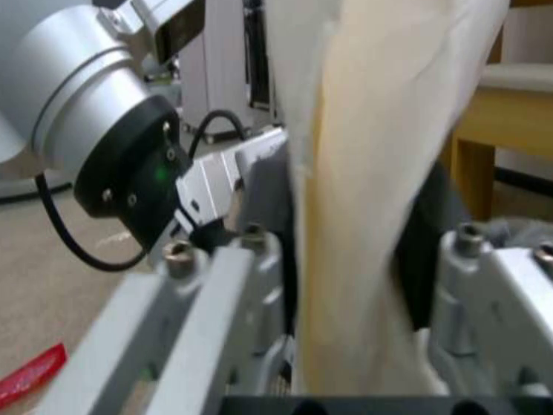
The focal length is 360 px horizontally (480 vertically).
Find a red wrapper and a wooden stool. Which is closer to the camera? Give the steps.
Red wrapper: pixel (10, 379), depth ~ 71.6 cm
Wooden stool: pixel (544, 110), depth ~ 86.1 cm
Compare the depths: 71.6 < 86.1
Answer: red wrapper
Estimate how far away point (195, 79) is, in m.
2.267
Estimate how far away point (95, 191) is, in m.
0.222
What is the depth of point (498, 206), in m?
1.388
